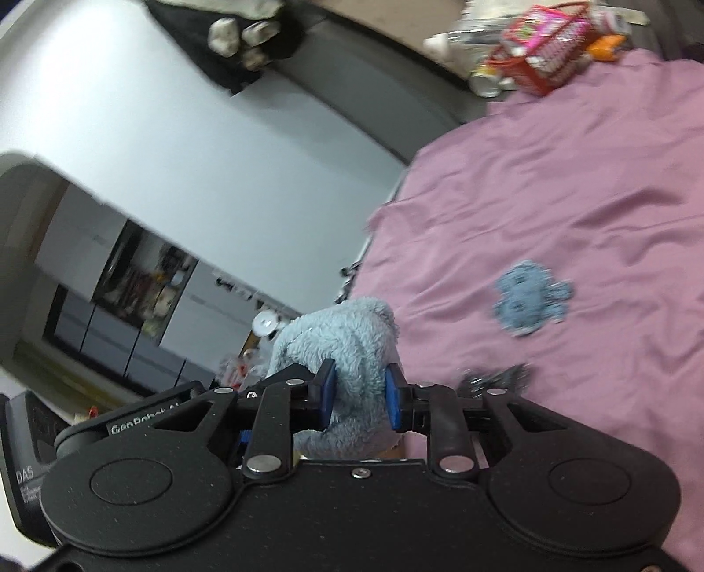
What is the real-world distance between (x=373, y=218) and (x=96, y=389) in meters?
3.164

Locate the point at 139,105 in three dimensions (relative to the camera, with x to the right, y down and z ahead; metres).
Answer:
(-0.935, -0.778, 0.984)

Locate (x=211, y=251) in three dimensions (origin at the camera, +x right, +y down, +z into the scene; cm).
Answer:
(-61.3, -16.0, 124.0)

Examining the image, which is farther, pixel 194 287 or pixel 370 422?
pixel 194 287

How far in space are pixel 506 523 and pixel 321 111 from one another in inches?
63.30

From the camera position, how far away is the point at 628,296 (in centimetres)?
17.5

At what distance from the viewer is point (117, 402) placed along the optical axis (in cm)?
231.0

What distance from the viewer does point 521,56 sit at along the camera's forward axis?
1.057ft

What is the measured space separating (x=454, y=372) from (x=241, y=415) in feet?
0.815

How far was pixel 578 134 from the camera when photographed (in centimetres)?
27.1

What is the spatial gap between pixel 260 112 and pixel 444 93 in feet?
3.248

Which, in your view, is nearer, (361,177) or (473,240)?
(473,240)

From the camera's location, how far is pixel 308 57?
108.8 centimetres

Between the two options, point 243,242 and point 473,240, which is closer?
point 473,240

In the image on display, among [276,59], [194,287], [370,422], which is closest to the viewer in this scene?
[370,422]

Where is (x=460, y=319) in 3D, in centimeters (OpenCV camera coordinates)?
(10.1, 3.0, 32.4)

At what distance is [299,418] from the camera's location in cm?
9.0

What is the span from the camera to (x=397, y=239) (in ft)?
1.626

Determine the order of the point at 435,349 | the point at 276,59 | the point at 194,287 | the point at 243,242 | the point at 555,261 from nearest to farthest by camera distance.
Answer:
the point at 555,261, the point at 435,349, the point at 276,59, the point at 243,242, the point at 194,287

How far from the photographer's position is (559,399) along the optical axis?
0.194m

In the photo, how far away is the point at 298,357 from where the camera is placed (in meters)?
0.147

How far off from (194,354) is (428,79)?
2443 millimetres

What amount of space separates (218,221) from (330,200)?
510 mm
